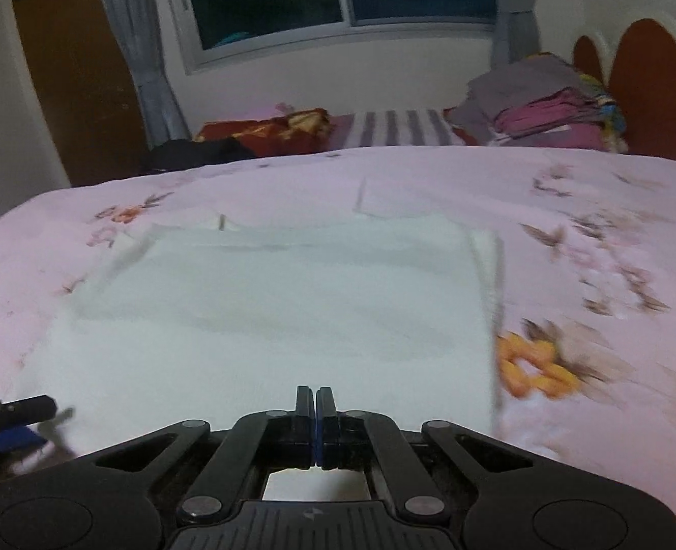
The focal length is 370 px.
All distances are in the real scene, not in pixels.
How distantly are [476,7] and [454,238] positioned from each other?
1798mm

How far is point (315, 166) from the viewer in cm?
50.8

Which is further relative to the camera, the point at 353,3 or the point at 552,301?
the point at 353,3

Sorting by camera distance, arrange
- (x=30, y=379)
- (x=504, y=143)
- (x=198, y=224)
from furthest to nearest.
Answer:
(x=504, y=143)
(x=198, y=224)
(x=30, y=379)

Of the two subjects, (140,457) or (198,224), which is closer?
(140,457)

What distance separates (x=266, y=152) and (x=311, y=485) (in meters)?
1.228

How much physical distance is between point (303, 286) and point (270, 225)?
0.116m

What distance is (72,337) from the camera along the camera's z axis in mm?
291

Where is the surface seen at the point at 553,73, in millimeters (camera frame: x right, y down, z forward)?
(834, -782, 1130)

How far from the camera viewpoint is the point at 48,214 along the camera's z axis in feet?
1.909

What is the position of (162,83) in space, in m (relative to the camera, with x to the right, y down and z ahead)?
(-0.919, -1.056, 1.696)

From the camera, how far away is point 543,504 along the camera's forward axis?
50 millimetres

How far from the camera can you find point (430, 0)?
57.50 inches

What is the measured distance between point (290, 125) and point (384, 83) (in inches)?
26.86

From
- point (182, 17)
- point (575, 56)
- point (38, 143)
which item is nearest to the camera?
point (575, 56)

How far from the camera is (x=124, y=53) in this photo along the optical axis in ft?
5.004

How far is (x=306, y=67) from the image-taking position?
1.711 metres

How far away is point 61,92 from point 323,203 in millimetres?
2428

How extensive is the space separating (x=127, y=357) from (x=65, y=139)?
2.544m

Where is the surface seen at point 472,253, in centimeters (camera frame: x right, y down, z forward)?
(11.6, -1.9, 31.2)

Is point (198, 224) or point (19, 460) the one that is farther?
point (198, 224)

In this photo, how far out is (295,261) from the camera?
335mm

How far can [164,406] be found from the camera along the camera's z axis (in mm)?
223
